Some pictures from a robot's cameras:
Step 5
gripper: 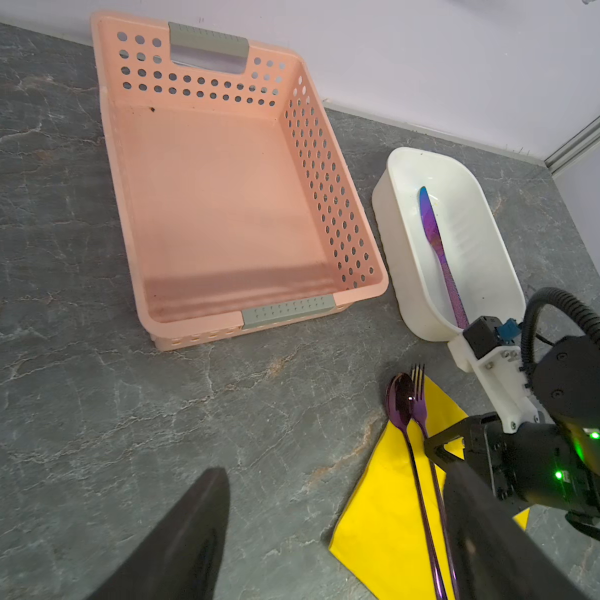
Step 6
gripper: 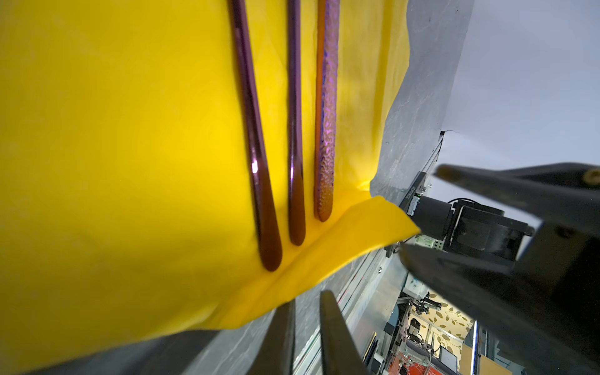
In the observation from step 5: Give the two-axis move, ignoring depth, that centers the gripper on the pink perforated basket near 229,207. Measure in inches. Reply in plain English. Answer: Centering the claw on the pink perforated basket near 229,207 means moving it 4.2 in left and 0.0 in up.
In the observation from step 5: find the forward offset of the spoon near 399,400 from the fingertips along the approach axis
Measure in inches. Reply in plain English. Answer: Only counting the approach direction, the spoon near 399,400 is forward of the fingertip plane by 8.3 in.
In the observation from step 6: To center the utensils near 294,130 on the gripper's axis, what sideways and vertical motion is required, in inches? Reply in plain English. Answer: To center the utensils near 294,130 on the tool axis, the gripper moves 0.1 in left and 2.7 in up.
